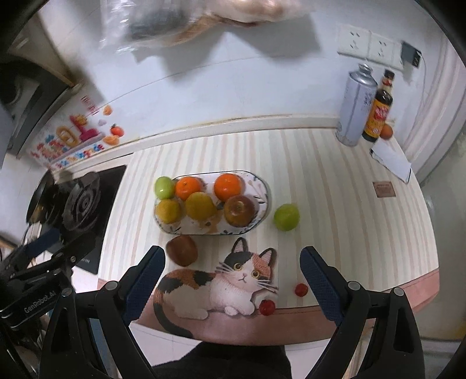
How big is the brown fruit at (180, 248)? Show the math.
True size ≈ 6.3 cm
Opposite edges: (174, 237), (190, 264)
Size in the image = sqrt((190 - 174)^2 + (264 - 237)^2) = 31 px
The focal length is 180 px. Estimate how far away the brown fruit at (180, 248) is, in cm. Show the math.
Distance from the camera = focal length * true size / size in the image = 180 * 6.3 / 31 = 36.6 cm
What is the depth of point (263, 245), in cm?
36.7
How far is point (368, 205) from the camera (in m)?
0.350
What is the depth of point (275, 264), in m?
0.343
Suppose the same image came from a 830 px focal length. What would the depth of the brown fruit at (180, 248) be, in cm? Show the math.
Distance from the camera = focal length * true size / size in the image = 830 * 6.3 / 31 = 168.7 cm
